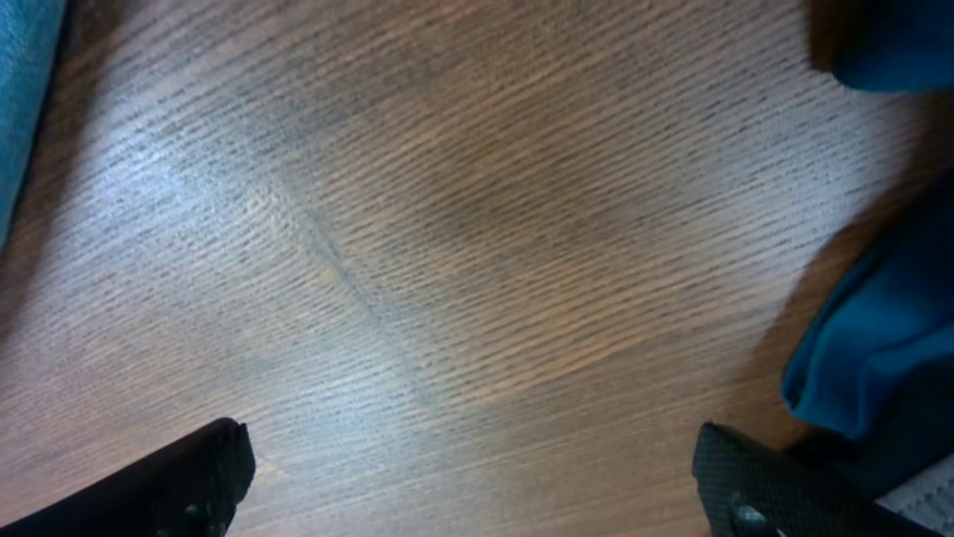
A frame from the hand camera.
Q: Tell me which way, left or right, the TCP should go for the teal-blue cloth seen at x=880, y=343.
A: right
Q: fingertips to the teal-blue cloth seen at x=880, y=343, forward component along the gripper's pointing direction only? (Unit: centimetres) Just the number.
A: 4.4
